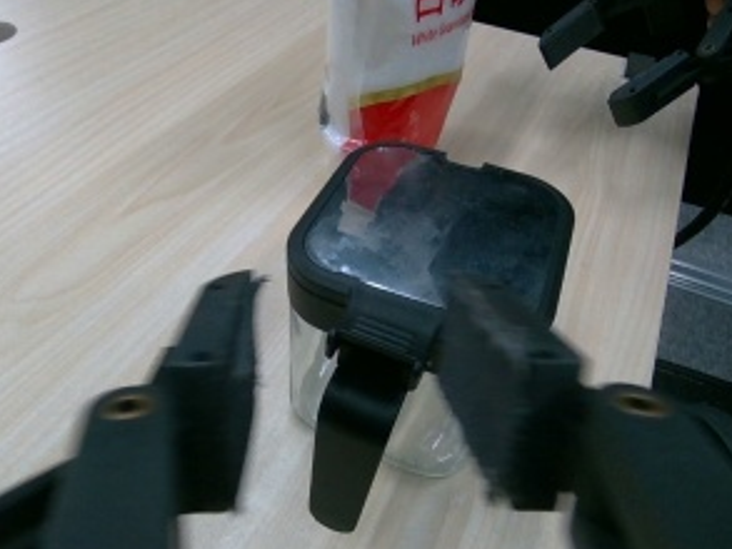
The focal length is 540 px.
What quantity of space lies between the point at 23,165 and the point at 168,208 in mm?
96

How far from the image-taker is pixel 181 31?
1.391 ft

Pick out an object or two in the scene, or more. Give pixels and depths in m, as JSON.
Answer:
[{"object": "black-rimmed square lid", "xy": [430, 243], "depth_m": 0.152}]

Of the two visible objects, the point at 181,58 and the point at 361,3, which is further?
the point at 181,58

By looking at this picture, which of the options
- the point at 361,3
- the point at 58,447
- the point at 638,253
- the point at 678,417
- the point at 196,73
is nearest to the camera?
the point at 678,417

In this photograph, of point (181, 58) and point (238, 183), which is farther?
point (181, 58)

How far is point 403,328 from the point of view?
0.108m

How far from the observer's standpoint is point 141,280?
0.245 metres

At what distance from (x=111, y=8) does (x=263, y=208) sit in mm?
299

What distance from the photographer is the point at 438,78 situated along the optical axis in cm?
26.4

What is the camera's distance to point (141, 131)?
0.326m

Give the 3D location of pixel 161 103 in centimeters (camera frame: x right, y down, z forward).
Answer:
(-13.7, -11.5, 35.0)

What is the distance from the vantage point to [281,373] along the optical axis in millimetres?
221

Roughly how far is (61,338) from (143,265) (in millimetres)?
51

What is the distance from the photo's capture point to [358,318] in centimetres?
12.5

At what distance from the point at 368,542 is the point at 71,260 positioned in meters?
0.186

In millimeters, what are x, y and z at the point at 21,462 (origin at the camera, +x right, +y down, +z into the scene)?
(-125, 68, 183)

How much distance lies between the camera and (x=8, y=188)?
0.279 metres
